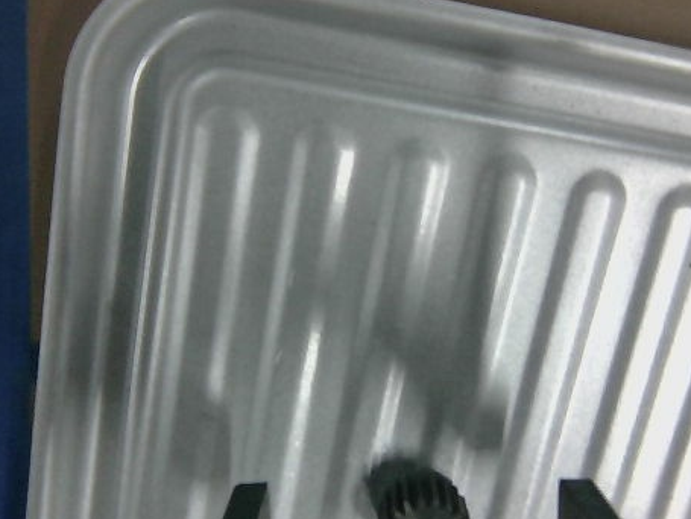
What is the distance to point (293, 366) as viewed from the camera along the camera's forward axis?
0.160 m

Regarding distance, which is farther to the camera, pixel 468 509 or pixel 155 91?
pixel 468 509

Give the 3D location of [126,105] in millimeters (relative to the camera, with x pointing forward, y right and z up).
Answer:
(141, -43, 31)

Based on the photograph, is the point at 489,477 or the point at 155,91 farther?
the point at 489,477

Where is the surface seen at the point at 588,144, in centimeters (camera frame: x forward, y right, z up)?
(15.1, 5.2, 2.5)

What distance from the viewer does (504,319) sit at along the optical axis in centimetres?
15.9

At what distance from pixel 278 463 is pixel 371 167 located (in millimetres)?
72

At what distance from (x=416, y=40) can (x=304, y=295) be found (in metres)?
0.059

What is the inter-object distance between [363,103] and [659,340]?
0.286 ft

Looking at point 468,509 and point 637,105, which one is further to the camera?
point 468,509

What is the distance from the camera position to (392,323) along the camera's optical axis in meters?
0.158

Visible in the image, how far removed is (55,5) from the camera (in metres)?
0.140

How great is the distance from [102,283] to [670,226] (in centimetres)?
12.4

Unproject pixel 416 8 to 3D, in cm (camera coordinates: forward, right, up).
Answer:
(13.8, 1.4, 4.9)

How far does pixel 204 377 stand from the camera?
0.522 feet

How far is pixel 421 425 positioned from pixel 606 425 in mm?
44

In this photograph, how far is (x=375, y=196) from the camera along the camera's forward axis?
0.151m

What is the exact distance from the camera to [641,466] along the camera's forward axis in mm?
170

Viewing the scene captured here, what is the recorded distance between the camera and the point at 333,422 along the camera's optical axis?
163mm

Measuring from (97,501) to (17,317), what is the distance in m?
0.046

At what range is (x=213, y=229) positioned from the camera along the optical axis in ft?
0.496
